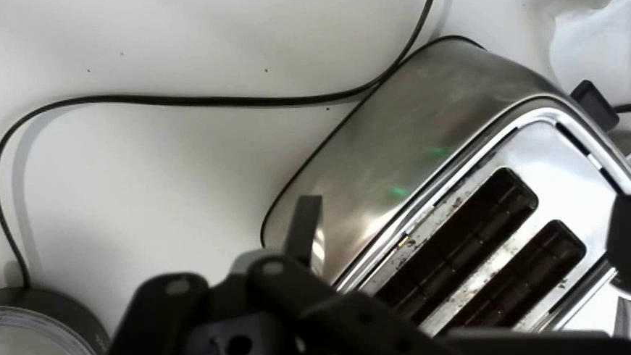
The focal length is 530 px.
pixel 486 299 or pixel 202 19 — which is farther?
pixel 202 19

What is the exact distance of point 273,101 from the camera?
451mm

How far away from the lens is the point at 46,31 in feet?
1.39

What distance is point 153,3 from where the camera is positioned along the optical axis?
42.4 centimetres

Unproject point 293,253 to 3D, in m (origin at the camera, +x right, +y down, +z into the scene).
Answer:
(-0.005, 0.018, 0.127)

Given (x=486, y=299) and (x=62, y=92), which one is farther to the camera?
(x=62, y=92)

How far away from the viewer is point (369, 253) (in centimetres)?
29.8

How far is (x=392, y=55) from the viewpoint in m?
0.45

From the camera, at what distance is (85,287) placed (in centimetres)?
48.8

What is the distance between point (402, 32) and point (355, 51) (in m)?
0.04

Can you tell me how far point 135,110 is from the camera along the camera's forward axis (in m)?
0.45

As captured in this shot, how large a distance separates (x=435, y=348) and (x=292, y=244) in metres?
0.05

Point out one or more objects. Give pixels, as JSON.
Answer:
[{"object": "longer black cable", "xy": [205, 100]}]

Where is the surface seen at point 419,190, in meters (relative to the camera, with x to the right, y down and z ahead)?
(0.058, 0.007, 0.292)

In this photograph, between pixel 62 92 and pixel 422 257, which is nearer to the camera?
pixel 422 257

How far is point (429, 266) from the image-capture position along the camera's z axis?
329mm

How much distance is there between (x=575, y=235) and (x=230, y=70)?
290 mm

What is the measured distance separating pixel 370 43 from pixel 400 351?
388 millimetres
